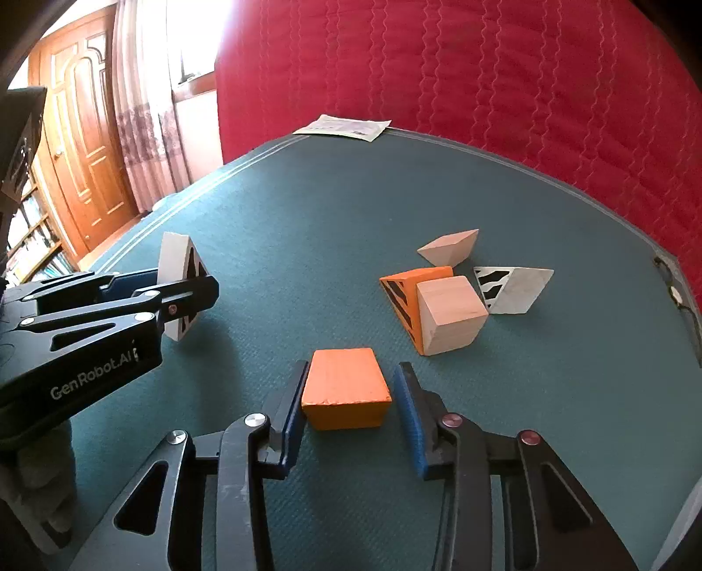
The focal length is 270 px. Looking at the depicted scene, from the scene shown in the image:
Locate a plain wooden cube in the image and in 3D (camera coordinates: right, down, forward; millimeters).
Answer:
(452, 316), at (47, 9, 119)

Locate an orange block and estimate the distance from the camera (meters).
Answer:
(346,387), 0.096 meters

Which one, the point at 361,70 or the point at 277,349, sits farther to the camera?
the point at 361,70

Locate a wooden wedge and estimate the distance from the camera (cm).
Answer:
(452, 248), 15.9 cm

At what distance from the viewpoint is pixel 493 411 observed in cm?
11.4

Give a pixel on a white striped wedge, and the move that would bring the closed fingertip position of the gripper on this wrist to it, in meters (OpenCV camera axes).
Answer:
[513, 288], offset (0.090, -0.042, 0.004)

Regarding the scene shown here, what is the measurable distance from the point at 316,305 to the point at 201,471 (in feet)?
0.371

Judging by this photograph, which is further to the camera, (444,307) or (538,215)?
(538,215)

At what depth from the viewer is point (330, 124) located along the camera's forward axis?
0.407 metres

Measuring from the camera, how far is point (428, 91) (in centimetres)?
35.4

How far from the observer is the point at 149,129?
1148 millimetres

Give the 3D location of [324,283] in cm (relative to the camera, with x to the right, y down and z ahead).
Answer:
(-1.6, -0.9, 17.2)

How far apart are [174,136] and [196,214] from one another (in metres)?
1.702

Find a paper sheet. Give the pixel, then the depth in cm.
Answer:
(346, 128), 38.8 cm

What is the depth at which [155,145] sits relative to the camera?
1.228 metres

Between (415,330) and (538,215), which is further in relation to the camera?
(538,215)

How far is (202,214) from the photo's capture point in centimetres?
23.8

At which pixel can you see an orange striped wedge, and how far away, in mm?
(403, 299), 140 mm

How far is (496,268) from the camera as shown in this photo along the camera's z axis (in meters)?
0.143

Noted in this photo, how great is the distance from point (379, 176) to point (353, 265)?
145 millimetres

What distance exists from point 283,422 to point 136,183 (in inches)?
90.49

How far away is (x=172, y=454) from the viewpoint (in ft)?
0.182

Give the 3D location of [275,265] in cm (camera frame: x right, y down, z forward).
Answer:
(-5.2, -2.2, 18.3)
